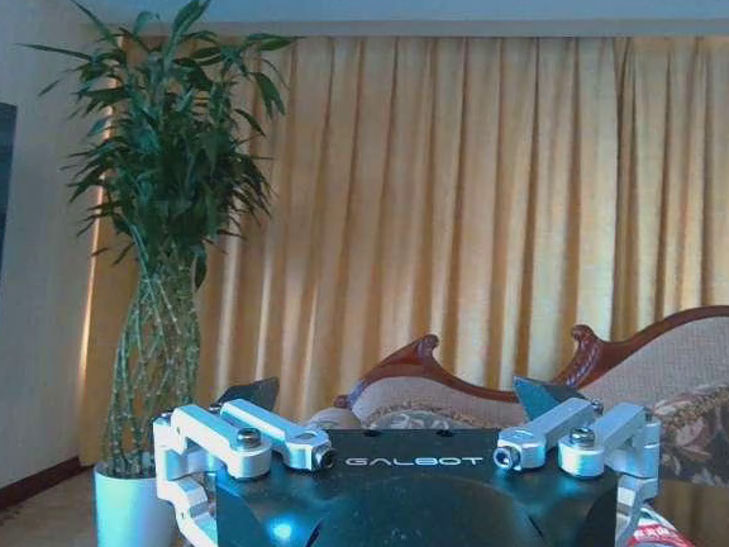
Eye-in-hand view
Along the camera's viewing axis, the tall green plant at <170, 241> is 1.9m out.
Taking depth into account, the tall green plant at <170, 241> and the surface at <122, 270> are 0.9m apart.
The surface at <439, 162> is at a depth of 2.5m.
